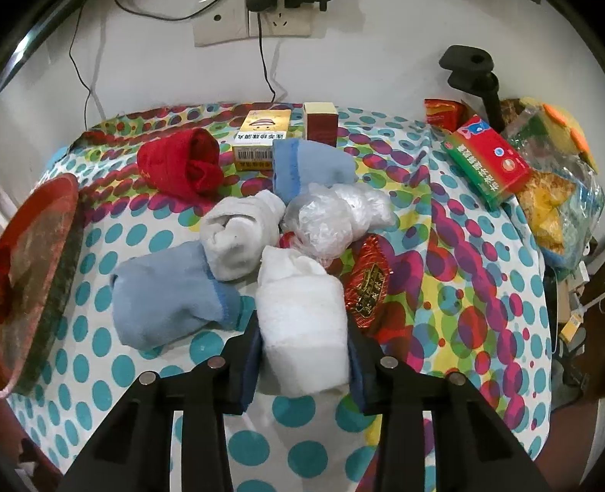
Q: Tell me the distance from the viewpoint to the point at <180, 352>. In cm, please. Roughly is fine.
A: 13 centimeters.
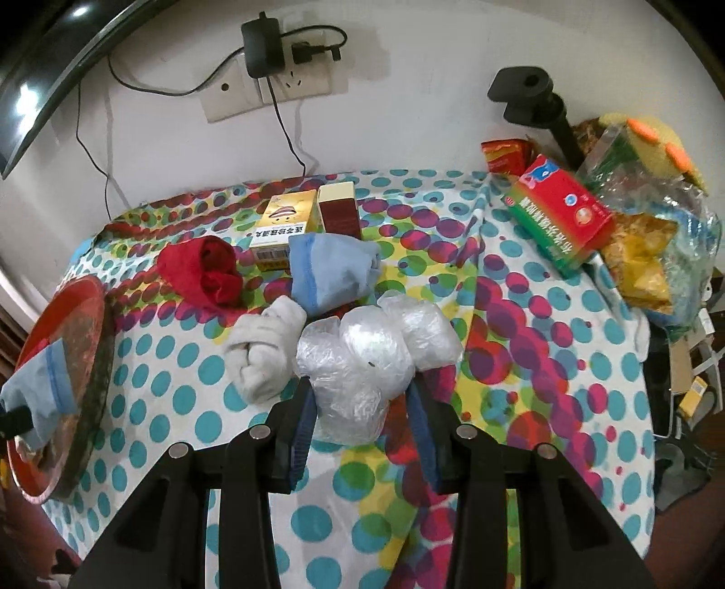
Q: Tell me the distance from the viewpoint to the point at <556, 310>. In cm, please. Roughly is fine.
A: 19 centimeters.
